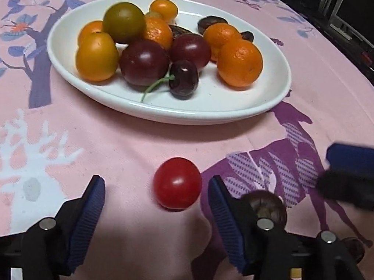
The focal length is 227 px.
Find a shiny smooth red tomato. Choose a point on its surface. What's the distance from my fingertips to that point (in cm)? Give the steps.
Where the fingertips would meet: pixel (155, 183), depth ≈ 13.1 cm
Shiny smooth red tomato: pixel (177, 183), depth ≈ 12.3 cm
Forward = object depth - fingertip depth = 12.3 - 13.1 = -0.8 cm
Right of the fingertips ≈ 1.2 cm
Down from the fingertips ≈ -0.2 cm
Straight-line distance = √(forward² + right² + down²) = √((-0.8)² + 1.2² + (-0.2)²) = 1.5 cm
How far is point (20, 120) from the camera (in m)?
0.160
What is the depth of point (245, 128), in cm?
18.4
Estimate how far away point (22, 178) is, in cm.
13.1
